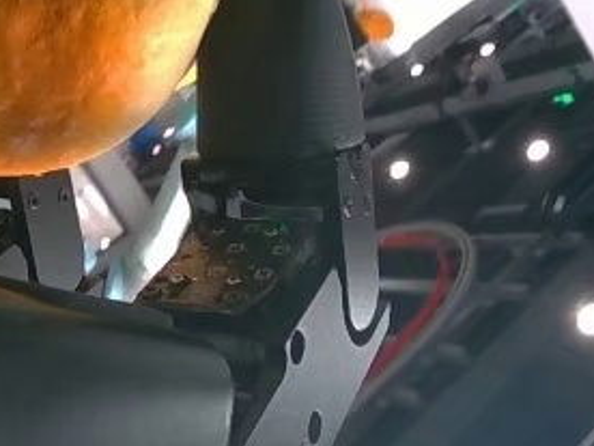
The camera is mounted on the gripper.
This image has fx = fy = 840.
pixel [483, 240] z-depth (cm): 510.7
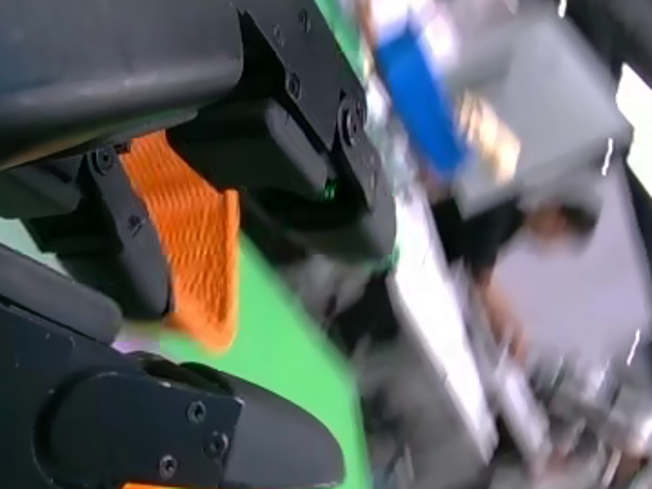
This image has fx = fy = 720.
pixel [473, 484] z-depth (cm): 382.0
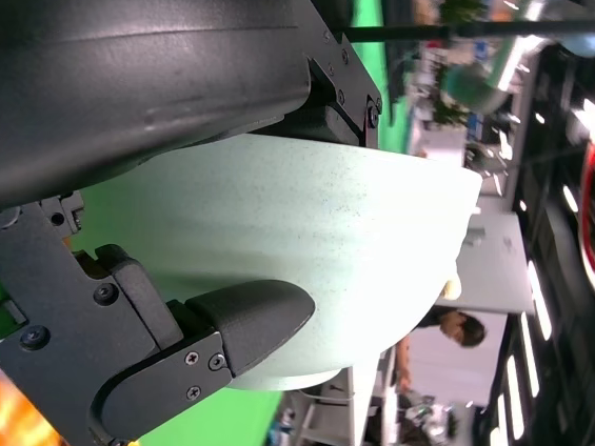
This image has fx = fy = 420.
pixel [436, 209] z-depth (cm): 10.8
